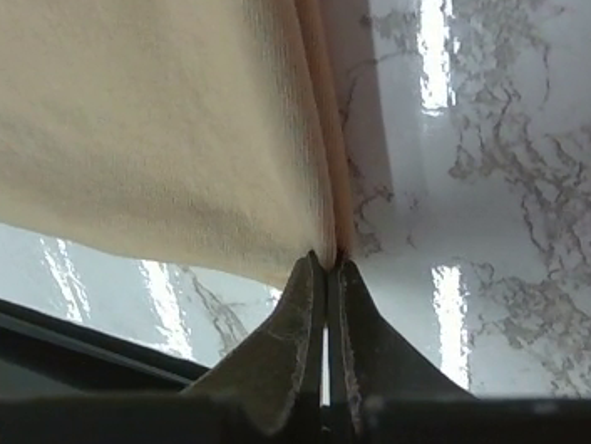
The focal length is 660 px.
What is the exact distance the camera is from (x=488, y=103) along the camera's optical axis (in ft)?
0.389

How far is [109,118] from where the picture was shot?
161 mm

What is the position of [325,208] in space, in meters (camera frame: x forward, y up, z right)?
(0.141, 0.003, 0.007)

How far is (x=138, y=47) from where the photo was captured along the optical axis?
14.4 cm

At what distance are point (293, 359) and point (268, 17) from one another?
0.213 feet

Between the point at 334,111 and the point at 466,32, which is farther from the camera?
the point at 334,111

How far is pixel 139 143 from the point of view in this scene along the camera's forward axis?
0.160 m

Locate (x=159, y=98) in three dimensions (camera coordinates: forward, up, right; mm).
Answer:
(148, 28, -30)

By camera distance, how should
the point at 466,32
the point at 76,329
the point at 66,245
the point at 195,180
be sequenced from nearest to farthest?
the point at 466,32 → the point at 195,180 → the point at 66,245 → the point at 76,329

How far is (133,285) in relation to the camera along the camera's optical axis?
213mm

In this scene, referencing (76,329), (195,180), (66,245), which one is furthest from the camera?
(76,329)

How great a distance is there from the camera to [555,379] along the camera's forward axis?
0.145 meters

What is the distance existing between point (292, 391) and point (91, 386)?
0.208 m

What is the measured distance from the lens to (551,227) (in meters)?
0.125

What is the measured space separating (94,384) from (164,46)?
168 mm

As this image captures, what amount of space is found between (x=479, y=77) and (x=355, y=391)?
6.6 centimetres

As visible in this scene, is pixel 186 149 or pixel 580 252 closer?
pixel 580 252

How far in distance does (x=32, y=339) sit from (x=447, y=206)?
0.206 metres

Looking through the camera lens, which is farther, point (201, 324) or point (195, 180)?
point (201, 324)

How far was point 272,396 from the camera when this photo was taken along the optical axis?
0.077 metres

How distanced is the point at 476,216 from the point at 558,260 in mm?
18

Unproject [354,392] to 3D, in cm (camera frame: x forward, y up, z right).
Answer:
(7.8, -2.0, 0.7)

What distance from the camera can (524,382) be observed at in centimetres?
15.0
